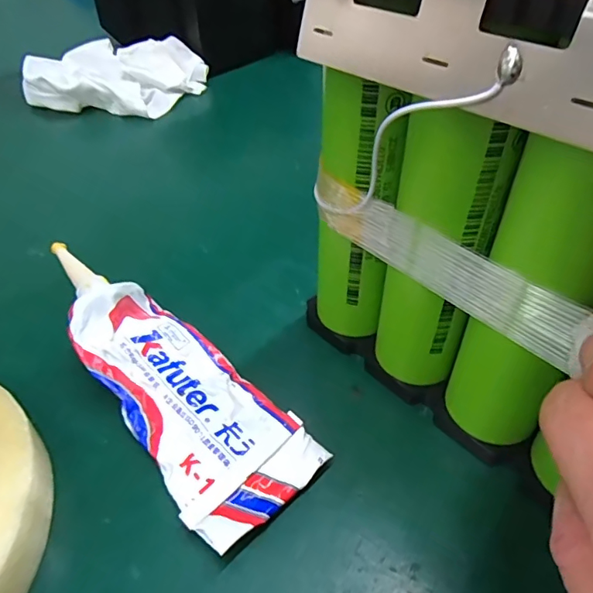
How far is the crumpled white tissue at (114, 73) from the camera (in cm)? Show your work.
Edges: (22, 80), (207, 77)
Physical size: about 15.4 cm
Apparent size = sqrt((207 - 22)^2 + (80 - 77)^2) = 185 px
Focal length: about 500 px
Depth = focal length * physical size / apparent size = 500 * 15.4 / 185 = 41.6 cm
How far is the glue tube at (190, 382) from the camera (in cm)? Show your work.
Edges: (52, 243), (301, 490)
Physical size: about 13.5 cm
Apparent size = sqrt((301 - 52)^2 + (490 - 243)^2) = 351 px
Depth = focal length * physical size / apparent size = 500 * 13.5 / 351 = 19.2 cm
